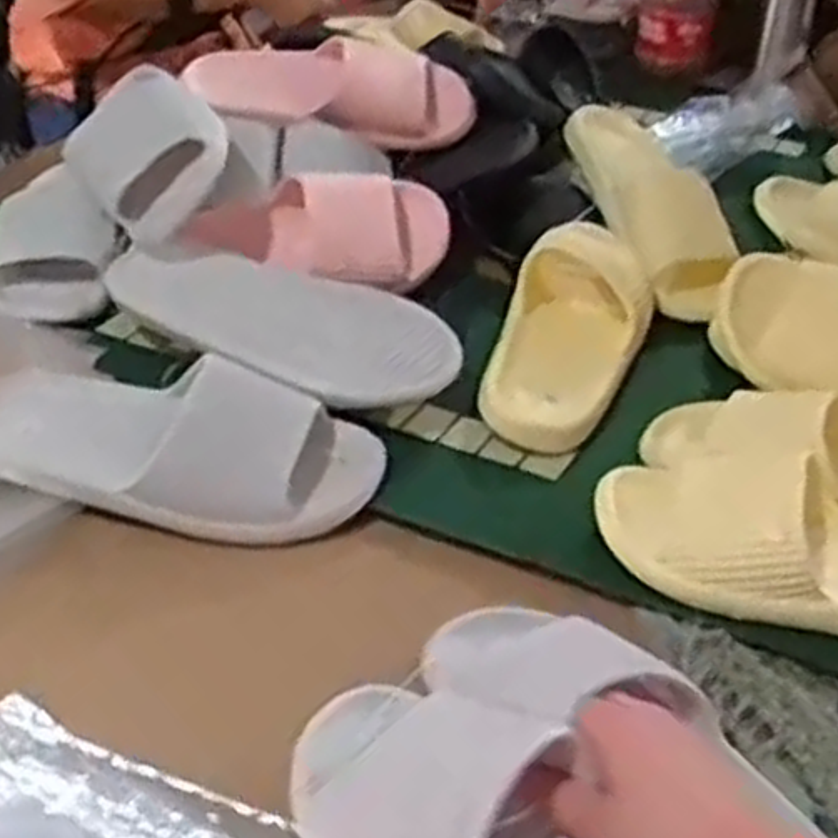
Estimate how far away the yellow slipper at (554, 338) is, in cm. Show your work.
Edges: (607, 230), (530, 454)
Physical span across the line of sight ~ 17.9 cm
Span in pixels = sqrt((607 - 530)**2 + (454 - 230)**2) = 237 px
Focal length ~ 1210 px
Depth = focal length * physical span / span in pixels = 1210 * 17.9 / 237 = 91.4 cm
